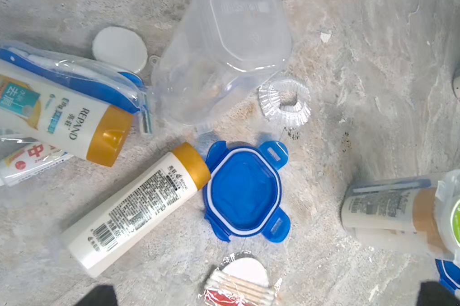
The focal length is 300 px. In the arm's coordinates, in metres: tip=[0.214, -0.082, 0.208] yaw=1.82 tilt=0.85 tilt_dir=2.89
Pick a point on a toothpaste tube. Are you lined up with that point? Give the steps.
Toothpaste tube: pixel (38, 155)
Spot straight below the gripper: (155, 235)
Error right in the picture ≈ -0.092 m
Error up in the picture ≈ 0.060 m
Picture right, in the arm's axes = (cos(yaw), sin(yaw)) = (cos(1.82), sin(1.82)) = (-0.247, 0.969)
Picture up, in the arm's axes = (-sin(yaw), cos(yaw)) = (-0.969, -0.247)
Move = error right × picture right + error up × picture up = -0.092 × (-0.247, 0.969) + 0.060 × (-0.969, -0.247) = (-0.035, -0.104) m
Target = tip + move = (0.214, -0.082) + (-0.035, -0.104) = (0.179, -0.186) m
Length of the move = √((-0.035)² + (-0.104)²) = 0.110 m
Lined up (within 0.02 m)? 0.110 ≥ 0.02, so no
